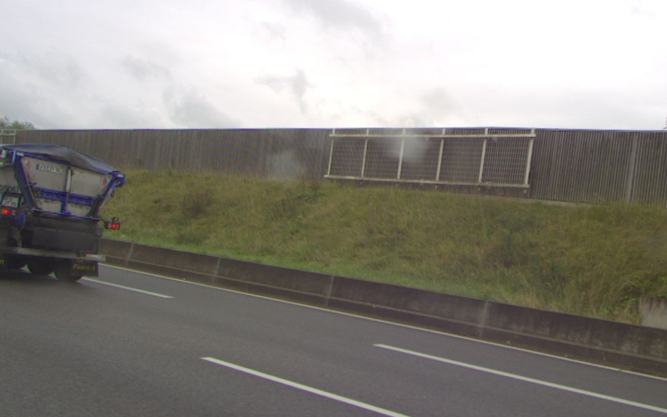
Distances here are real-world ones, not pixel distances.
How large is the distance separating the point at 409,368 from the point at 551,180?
16.1 meters

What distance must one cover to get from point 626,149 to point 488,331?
1092 centimetres

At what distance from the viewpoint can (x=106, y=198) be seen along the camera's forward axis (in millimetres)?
13982

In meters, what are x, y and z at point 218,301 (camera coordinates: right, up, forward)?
(-2.81, -2.24, 15.55)

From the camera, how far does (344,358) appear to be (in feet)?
29.0

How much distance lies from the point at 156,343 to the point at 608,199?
17.8 metres

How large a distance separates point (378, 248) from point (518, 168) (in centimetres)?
676

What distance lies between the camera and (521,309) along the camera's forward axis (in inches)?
542

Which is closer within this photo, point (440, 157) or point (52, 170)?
point (52, 170)

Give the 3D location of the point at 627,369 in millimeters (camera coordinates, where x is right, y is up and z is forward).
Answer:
(6048, -3188, 11454)

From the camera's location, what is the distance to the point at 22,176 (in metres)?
13.2

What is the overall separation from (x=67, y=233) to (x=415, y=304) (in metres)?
8.09

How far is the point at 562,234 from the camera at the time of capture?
745 inches

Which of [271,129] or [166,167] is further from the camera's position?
[166,167]

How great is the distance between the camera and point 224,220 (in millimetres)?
27892

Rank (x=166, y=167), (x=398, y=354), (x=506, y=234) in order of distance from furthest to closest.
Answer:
(x=166, y=167) → (x=506, y=234) → (x=398, y=354)

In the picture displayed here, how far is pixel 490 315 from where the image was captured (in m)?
14.3

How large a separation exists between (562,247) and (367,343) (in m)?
9.93

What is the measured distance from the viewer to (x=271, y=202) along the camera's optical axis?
2832 cm

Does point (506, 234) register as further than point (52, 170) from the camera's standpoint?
Yes

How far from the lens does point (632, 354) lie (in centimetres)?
1190

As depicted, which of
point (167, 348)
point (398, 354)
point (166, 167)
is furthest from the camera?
point (166, 167)

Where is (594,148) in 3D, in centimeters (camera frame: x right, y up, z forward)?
(980, 222, 2164)
